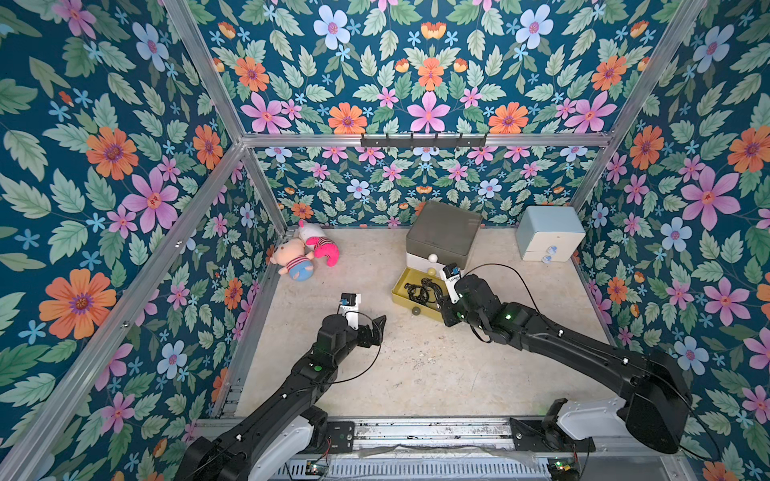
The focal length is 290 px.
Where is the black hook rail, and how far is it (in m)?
(435, 142), 0.939 m
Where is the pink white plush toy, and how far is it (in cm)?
(315, 237), 105.8 cm
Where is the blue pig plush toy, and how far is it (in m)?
(290, 252), 1.053 m
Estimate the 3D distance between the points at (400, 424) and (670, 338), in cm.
74.7
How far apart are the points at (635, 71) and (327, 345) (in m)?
1.080
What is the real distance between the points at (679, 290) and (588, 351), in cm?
48.3
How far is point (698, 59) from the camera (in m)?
0.692
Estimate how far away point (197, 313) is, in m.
0.798
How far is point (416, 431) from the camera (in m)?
0.764
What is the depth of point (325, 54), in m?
0.769
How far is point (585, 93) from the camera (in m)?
0.855
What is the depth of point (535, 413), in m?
0.788
